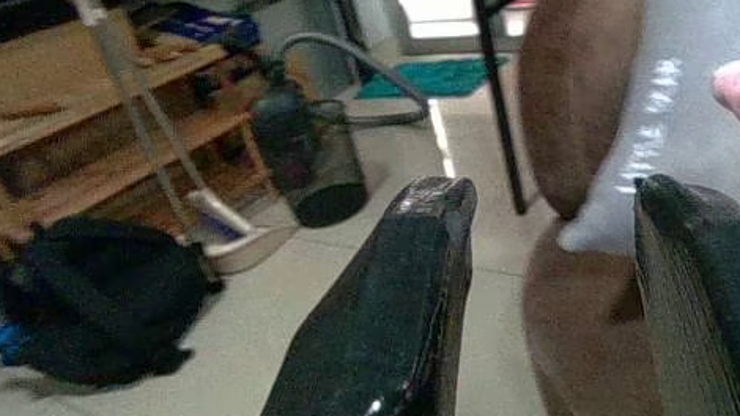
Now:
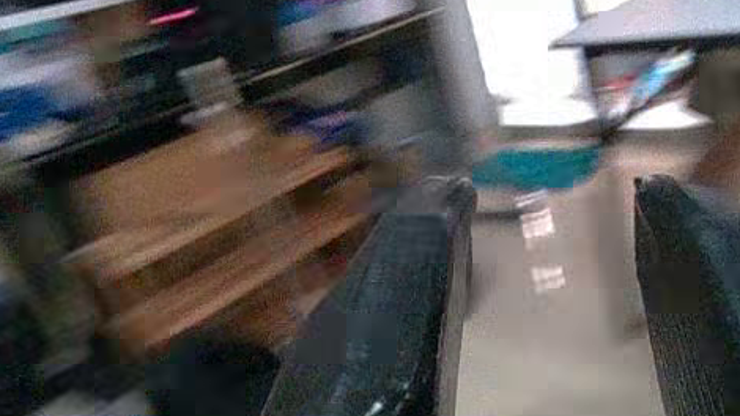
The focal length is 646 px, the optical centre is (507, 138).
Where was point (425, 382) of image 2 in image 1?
on the gripper
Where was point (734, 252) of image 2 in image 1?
on the gripper
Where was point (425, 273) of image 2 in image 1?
on the gripper
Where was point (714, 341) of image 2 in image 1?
on the gripper
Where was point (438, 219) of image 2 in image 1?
on the gripper
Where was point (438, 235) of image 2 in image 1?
on the gripper
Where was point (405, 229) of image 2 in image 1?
on the gripper
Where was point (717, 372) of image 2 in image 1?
on the gripper
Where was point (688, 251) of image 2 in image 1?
on the gripper
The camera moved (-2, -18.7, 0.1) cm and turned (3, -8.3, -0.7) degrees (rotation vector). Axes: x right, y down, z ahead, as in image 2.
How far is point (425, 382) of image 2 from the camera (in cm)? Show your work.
Same point in image 1: it moves with the camera, so can't triangulate
Estimated depth ≈ 5.8 cm
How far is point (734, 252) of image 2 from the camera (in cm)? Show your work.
Same point in image 1: it moves with the camera, so can't triangulate
Estimated depth ≈ 7.2 cm
